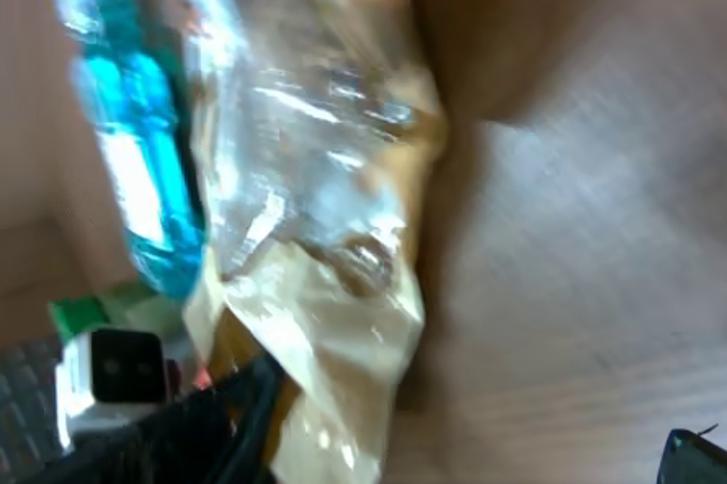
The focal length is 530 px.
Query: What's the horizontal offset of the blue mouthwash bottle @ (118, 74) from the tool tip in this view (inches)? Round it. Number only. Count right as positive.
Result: -6
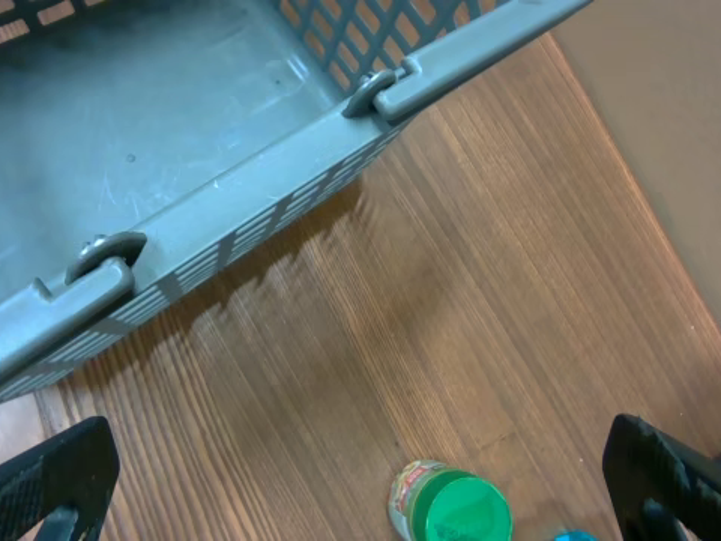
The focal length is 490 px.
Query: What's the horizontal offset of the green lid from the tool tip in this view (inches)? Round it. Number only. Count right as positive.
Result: 3
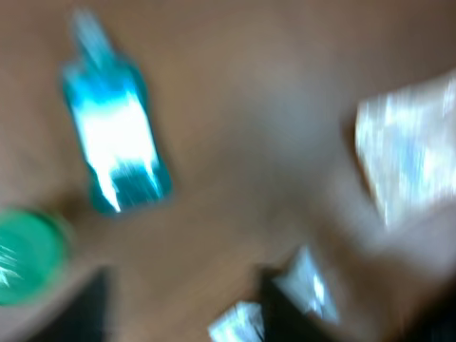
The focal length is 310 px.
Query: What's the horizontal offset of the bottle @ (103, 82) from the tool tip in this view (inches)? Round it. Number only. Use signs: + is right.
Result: -3
